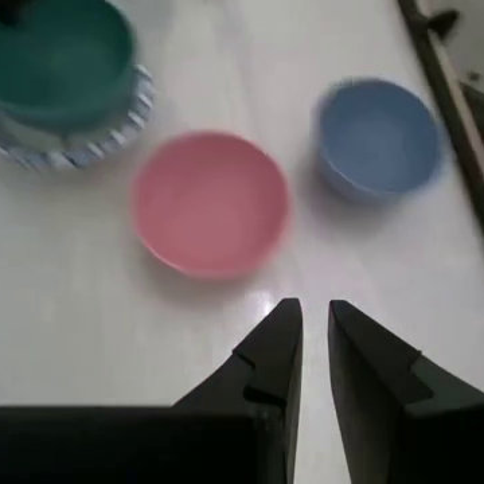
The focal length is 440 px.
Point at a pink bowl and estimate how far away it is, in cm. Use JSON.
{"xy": [210, 194], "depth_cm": 46.8}
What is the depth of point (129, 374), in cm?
40.8
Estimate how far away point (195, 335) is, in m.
0.433
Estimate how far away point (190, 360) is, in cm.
42.3
